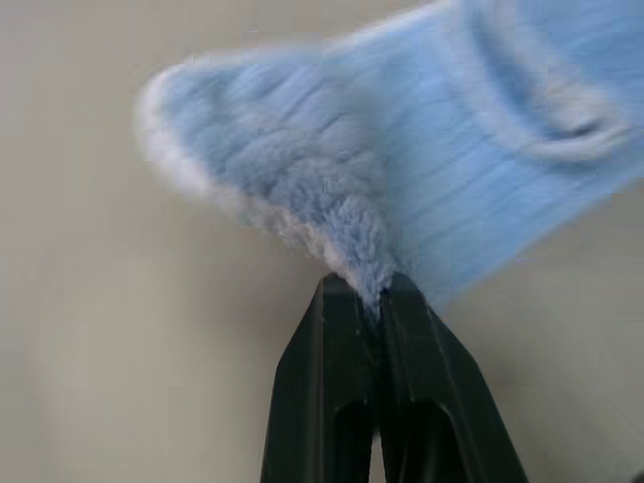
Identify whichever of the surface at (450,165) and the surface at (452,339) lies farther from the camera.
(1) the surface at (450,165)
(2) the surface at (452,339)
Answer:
(1)
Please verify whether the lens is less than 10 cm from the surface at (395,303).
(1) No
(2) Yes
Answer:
(2)
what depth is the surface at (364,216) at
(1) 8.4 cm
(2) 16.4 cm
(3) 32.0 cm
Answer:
(1)
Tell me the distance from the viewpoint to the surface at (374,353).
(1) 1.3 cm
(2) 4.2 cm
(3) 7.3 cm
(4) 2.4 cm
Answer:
(3)
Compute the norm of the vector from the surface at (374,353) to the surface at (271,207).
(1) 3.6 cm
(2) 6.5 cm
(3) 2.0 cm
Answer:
(1)
